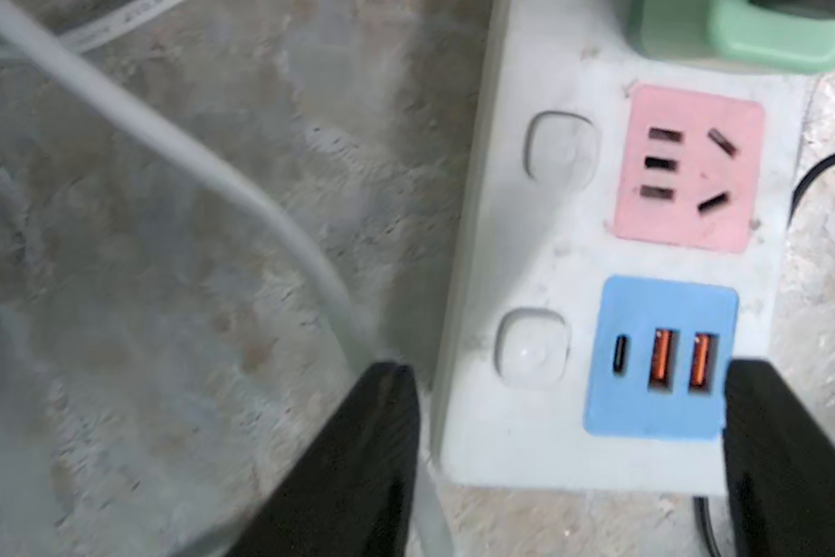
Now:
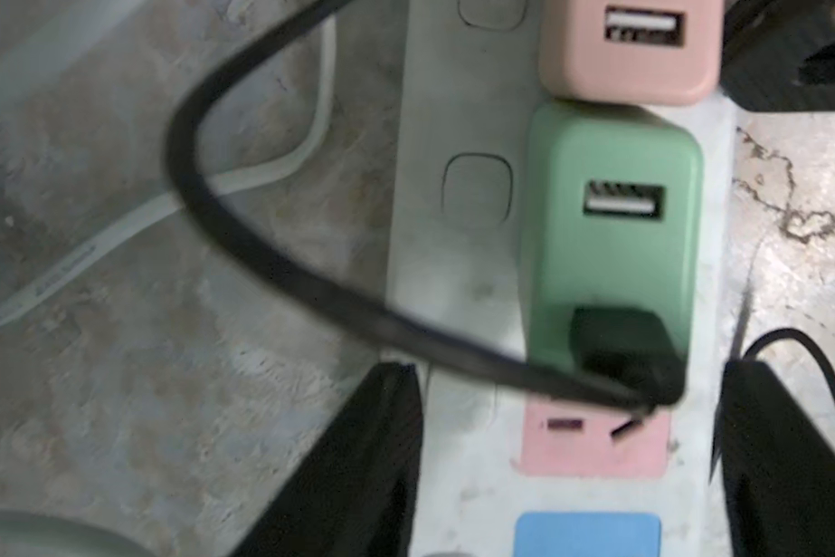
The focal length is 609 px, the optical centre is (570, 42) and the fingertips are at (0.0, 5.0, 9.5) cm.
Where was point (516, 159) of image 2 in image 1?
out of view
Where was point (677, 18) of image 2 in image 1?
out of view
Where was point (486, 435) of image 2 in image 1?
[582, 193]
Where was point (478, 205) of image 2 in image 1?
out of view
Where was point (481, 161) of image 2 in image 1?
out of view
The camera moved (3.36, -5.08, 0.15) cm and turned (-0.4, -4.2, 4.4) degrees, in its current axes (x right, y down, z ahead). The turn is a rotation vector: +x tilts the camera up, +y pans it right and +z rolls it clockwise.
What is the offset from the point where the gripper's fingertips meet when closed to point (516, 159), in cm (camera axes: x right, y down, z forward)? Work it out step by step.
Same point in image 1: out of view, so can't triangulate
Depth by eye: about 13.5 cm
Right of the camera: about -1.2 cm
Down from the camera: about 2.4 cm
From the fingertips = (right, down, depth) - fingertips = (-1.2, 2.4, 13.5) - (0.0, 5.0, 9.5) = (-1.2, -2.6, 4.0) cm
Between the fingers? no
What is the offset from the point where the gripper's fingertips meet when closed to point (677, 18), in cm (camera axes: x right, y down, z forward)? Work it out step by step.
Same point in image 1: out of view, so can't triangulate
Depth by eye: about 9.7 cm
Right of the camera = (x - centre x) * depth / focal length = (677 - 570) * 9.7 / 609 = 1.7 cm
Down from the camera = (y - centre y) * depth / focal length = (18 - 42) * 9.7 / 609 = -0.4 cm
From the fingertips = (right, down, depth) - fingertips = (1.7, -0.4, 9.7) - (0.0, 5.0, 9.5) = (1.7, -5.4, 0.2) cm
Between the fingers? no
